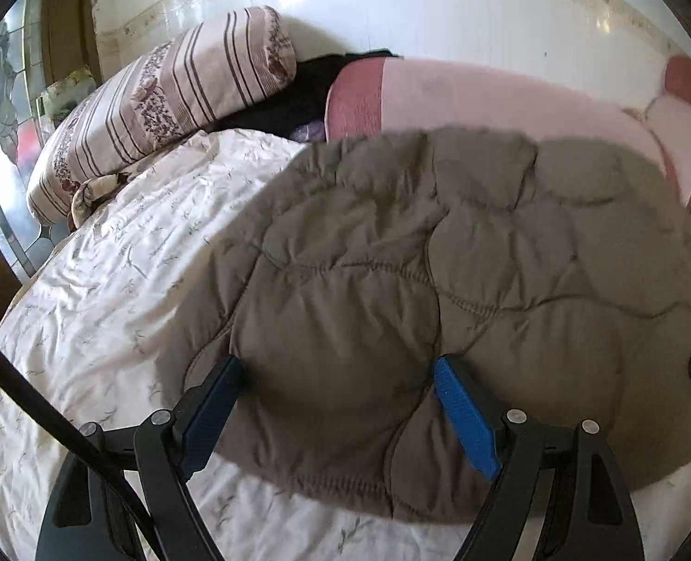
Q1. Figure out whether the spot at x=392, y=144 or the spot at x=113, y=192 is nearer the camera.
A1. spot at x=392, y=144

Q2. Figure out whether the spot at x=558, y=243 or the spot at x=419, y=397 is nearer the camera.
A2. spot at x=419, y=397

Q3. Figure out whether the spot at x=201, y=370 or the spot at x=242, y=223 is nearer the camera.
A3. spot at x=201, y=370

